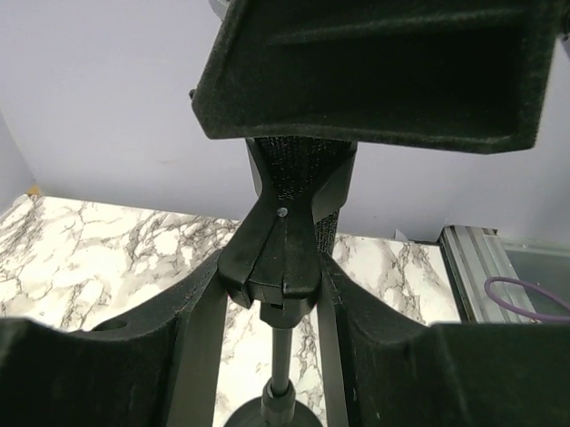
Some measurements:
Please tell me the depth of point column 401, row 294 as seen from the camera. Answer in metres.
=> Roughly 0.503 metres.
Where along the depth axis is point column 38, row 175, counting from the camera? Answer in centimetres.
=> Depth: 64.5 centimetres.
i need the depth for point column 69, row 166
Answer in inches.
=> Its depth is about 24.7 inches.
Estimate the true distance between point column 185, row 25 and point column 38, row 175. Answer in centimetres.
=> That's roughly 40.6 centimetres.
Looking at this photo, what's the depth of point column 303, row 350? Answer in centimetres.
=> Point column 303, row 350 sits about 42.6 centimetres away.
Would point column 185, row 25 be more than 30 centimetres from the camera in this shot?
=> yes
